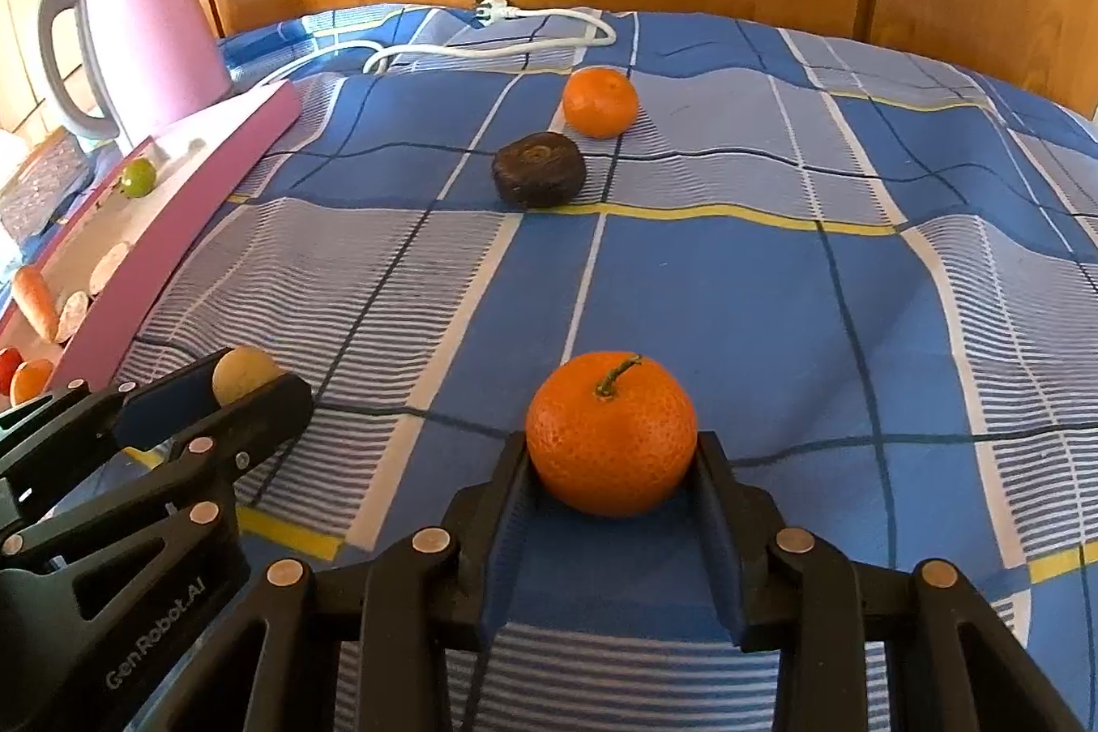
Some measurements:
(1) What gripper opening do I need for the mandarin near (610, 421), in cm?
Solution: 3.6 centimeters
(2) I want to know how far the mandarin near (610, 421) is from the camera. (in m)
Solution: 0.098 meters
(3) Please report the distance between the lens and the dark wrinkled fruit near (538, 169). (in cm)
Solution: 19.4 centimeters
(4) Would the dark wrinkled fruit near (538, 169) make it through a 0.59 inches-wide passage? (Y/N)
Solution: N
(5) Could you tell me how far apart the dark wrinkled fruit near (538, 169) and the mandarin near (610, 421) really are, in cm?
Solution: 12.8 centimeters
